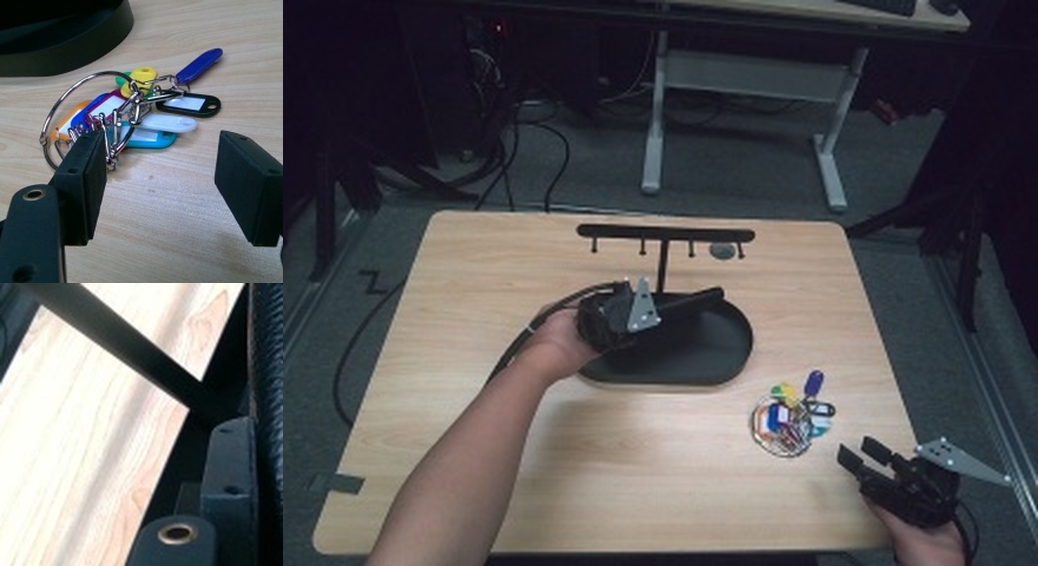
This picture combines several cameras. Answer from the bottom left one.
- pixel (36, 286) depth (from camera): 14.9 cm
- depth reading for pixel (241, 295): 21.8 cm
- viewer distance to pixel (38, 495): 30.7 cm
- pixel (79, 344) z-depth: 34.5 cm
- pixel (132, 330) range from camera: 17.1 cm
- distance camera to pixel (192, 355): 27.1 cm
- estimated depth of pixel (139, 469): 26.3 cm
